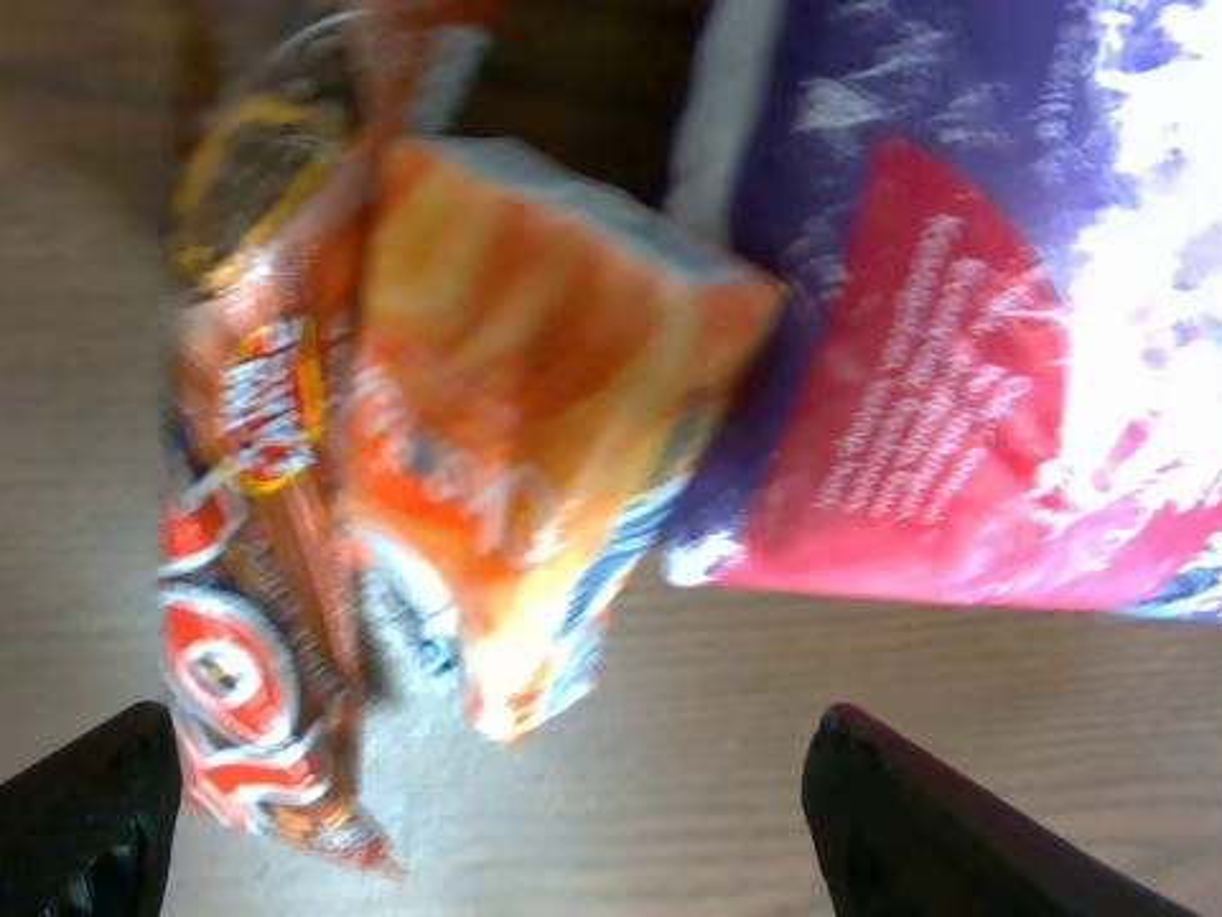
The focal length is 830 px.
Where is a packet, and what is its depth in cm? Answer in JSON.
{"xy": [566, 329], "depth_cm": 9.4}
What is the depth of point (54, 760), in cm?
7.7
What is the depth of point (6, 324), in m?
0.140
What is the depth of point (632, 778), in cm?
20.1
